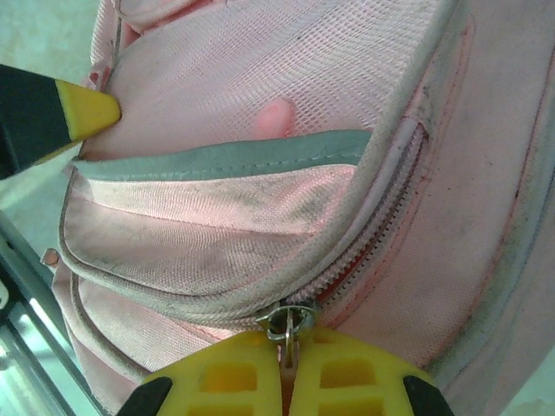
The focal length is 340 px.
Report the depth value at pixel <24, 357>. Answer in mm. Tell me briefly.

Estimated at 331 mm.

depth check: pixel <41, 24> vs pixel <204, 357>, which is farther
Answer in a sentence.

Pixel <41, 24> is the more distant one.

From this vantage point, how far off is pixel <83, 133> (mm)? Tell me briefly.

Roughly 201 mm from the viewpoint.

What distance is pixel <13, 191> from the camera at (mm)? Tell me briefly.

Approximately 375 mm.

Taking depth into account, what's the distance between pixel <13, 191> and pixel <204, 357> (mm)? Answer in a sentence.

I get 415 mm.

Where along the depth axis is pixel <52, 17>, counting from the camera (mm)? Tell me briefly.

397 mm.

What depth would a depth sensor at the camera report for pixel <80, 31> (mm)? Answer in a sentence.

Its depth is about 375 mm.

